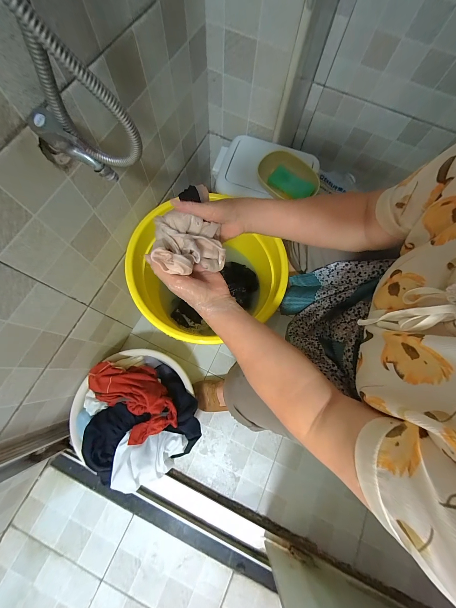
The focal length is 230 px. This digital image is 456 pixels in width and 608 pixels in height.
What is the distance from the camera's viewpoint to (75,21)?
10.38 inches

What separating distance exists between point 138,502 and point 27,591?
0.319m

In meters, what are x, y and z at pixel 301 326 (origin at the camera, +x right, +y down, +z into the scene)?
(0.167, 0.051, 0.514)

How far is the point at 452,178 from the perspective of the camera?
0.241 metres

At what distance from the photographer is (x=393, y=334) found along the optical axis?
0.812 ft

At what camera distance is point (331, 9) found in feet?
1.963

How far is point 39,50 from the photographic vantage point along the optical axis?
193 millimetres

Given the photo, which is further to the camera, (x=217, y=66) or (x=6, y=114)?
(x=217, y=66)

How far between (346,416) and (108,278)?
53.1 cm

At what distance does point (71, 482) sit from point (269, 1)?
117.7 cm

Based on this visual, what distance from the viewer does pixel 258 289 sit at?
69.1cm

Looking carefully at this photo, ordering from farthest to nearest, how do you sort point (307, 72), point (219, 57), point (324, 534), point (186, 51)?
point (307, 72) → point (324, 534) → point (219, 57) → point (186, 51)

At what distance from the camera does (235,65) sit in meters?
0.526

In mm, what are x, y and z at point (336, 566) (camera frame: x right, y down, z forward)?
(298, 716, 623)

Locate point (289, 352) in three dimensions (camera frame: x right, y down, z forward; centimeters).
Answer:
(8.3, 6.5, 30.7)

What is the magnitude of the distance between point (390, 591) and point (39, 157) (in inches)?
46.54

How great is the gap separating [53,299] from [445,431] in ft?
1.777

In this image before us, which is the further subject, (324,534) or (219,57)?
(324,534)

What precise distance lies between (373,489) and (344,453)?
0.038m

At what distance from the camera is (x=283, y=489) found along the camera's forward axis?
26.91 inches

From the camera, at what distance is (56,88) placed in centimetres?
22.4

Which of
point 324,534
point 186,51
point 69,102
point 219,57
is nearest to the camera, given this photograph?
point 69,102
